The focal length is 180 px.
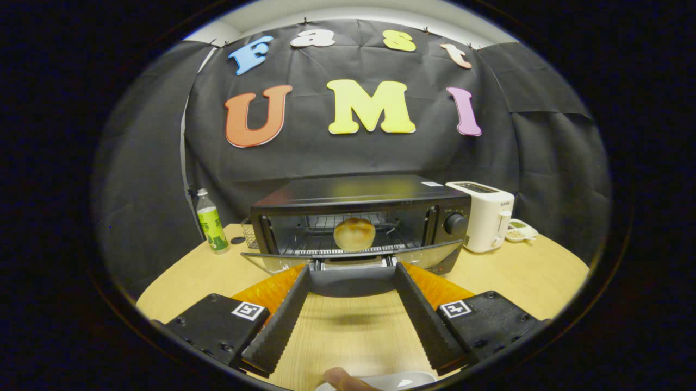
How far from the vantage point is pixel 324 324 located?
21.1cm

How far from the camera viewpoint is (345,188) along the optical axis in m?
0.30

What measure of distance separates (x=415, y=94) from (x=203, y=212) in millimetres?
909

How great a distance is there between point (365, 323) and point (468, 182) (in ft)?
1.62

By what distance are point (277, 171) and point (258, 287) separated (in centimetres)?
57.4

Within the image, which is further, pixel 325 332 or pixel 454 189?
pixel 454 189

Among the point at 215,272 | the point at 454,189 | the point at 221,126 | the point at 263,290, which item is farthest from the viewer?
the point at 221,126

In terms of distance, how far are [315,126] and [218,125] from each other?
17.54 inches

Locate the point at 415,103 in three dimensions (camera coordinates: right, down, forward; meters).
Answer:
(0.266, -0.479, 0.603)

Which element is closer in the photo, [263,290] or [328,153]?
[263,290]

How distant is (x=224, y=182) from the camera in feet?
1.91

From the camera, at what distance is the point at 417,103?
603 mm

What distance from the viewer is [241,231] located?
0.54 meters

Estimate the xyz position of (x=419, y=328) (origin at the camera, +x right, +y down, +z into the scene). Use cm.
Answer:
(3.9, 8.3, 7.1)

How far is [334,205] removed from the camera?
220mm

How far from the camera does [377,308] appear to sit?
24.6cm

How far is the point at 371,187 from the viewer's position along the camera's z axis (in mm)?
298
